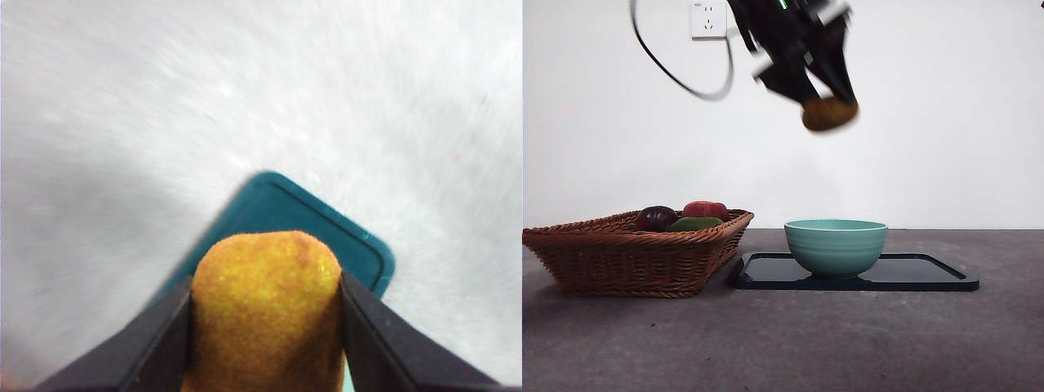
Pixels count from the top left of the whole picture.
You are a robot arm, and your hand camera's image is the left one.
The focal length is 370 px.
| the plate at x=326, y=233 depth (cm) | 35.6 |
| the spot at x=17, y=188 depth (cm) | 34.2 |
| the spot at x=305, y=373 depth (cm) | 9.9 |
